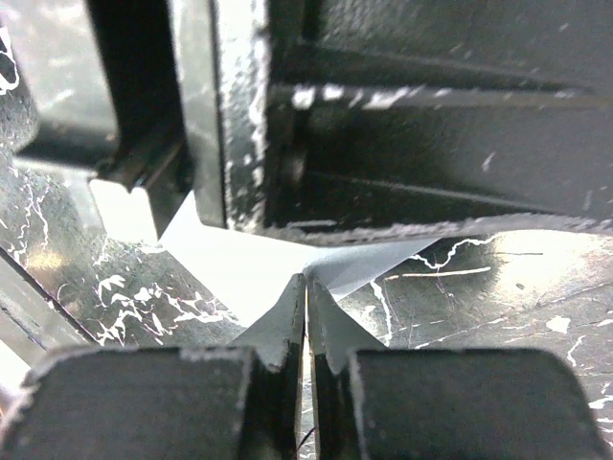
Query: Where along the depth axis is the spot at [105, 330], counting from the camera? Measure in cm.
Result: 24.7 centimetres
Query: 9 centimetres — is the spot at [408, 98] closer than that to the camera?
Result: Yes
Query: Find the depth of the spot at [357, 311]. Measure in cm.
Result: 15.0 centimetres
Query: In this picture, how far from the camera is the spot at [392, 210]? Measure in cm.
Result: 6.3 centimetres
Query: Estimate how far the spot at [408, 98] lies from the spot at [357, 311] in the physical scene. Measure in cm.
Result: 11.3 centimetres
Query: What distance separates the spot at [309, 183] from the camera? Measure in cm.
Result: 6.5 centimetres
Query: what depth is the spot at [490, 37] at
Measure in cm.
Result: 4.9 centimetres
